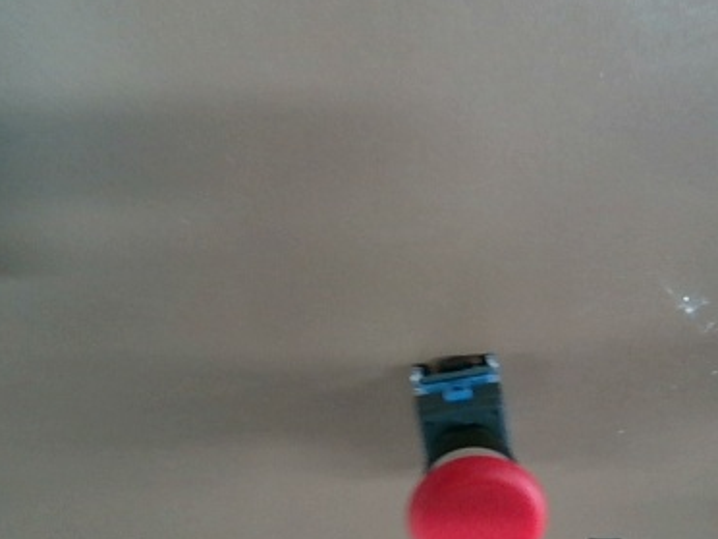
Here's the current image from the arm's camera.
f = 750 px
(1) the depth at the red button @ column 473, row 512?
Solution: about 20.1 cm
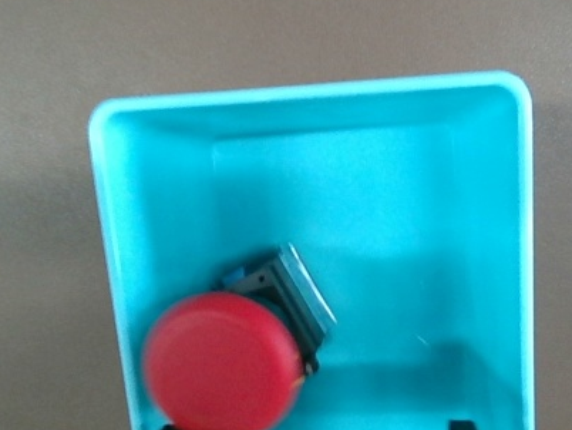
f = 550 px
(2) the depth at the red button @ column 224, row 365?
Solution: about 13.4 cm
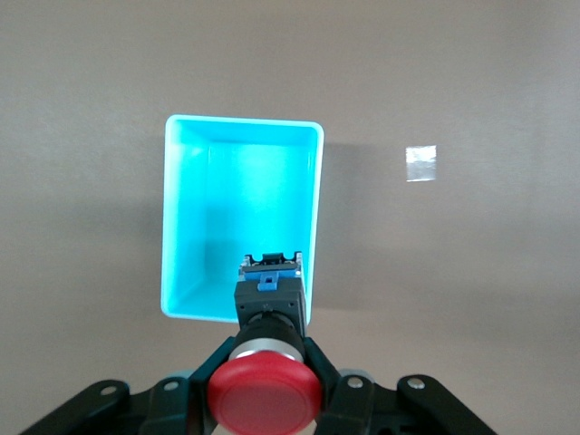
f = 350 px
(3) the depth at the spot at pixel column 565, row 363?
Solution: about 31.2 cm
